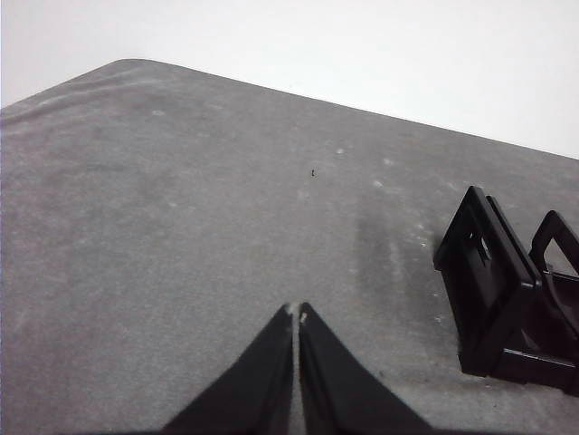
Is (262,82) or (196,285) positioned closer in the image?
(196,285)

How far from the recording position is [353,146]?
0.564 metres

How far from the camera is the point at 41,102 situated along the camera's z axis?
0.483m

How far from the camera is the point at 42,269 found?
0.898 ft

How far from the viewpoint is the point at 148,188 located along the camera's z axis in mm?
377

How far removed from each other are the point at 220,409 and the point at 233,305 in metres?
0.210

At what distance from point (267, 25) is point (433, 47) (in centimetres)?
26.1

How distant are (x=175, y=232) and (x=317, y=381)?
0.882 ft

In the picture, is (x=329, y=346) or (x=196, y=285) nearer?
(x=329, y=346)

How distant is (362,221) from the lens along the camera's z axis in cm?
40.2

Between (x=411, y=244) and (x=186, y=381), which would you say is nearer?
(x=186, y=381)

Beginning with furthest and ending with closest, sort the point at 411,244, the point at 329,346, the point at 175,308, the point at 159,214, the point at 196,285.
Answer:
the point at 411,244, the point at 159,214, the point at 196,285, the point at 175,308, the point at 329,346

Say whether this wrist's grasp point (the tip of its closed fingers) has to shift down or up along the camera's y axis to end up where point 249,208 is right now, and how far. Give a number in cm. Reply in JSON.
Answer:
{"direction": "up", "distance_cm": 3.8}

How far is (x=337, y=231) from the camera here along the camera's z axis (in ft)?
1.246

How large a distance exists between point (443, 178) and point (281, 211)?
0.814ft

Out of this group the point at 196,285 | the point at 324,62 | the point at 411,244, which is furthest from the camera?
the point at 324,62

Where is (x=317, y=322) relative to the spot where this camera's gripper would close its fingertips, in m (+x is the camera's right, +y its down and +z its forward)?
(0.004, -0.002, -0.015)

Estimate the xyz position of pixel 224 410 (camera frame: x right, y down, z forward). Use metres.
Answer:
(-0.012, 0.034, 0.072)

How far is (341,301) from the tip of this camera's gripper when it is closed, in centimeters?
18.5

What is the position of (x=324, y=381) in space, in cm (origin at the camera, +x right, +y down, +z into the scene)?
(0.5, 3.2, 8.0)

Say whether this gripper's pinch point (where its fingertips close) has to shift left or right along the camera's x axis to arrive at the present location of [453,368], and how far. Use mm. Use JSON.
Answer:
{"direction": "right", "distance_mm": 102}

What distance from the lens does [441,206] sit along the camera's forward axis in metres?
0.464

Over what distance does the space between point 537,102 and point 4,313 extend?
0.732 metres

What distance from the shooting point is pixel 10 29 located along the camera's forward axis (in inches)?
28.02

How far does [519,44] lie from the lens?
2.024 feet

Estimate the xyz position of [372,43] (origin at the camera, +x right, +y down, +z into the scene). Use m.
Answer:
(0.119, -0.273, 0.644)

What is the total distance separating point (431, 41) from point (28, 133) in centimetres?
55.5
